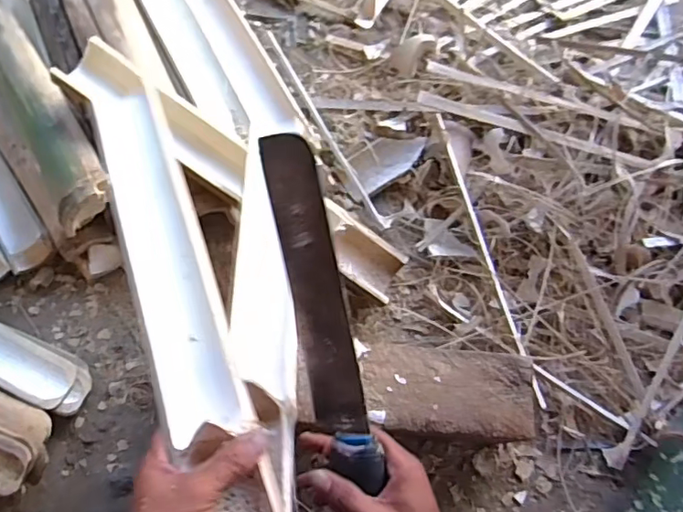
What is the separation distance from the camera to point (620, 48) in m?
0.967

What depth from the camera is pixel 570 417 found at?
76.2cm

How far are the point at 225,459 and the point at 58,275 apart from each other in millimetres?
522

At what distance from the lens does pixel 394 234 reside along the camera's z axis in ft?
2.695

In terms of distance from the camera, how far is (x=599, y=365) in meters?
0.776

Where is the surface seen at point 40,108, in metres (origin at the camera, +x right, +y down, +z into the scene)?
(-0.399, -0.191, 0.693)

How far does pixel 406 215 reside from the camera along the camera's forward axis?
0.837 meters

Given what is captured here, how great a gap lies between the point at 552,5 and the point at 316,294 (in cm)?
83.0

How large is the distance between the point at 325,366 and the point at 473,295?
0.430 meters

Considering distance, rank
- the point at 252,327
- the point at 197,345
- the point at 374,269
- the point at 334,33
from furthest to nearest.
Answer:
the point at 334,33 > the point at 374,269 > the point at 252,327 > the point at 197,345

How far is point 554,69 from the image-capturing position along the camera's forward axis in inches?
36.68

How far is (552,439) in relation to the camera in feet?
2.466

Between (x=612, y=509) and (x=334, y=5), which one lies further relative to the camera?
(x=334, y=5)

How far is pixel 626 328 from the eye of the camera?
808 millimetres

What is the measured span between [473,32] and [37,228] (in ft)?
2.341

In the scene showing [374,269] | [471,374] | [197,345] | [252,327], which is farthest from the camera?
[374,269]

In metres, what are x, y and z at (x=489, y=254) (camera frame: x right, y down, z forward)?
(0.204, 0.005, 0.793)

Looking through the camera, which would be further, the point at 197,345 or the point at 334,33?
the point at 334,33

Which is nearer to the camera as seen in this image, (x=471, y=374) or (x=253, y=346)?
(x=253, y=346)

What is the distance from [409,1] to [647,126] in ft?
1.395

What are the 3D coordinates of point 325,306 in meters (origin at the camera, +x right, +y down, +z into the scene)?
(-0.014, 0.041, 0.408)

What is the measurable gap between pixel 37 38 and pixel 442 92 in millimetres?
622

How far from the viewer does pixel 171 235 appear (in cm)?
47.6
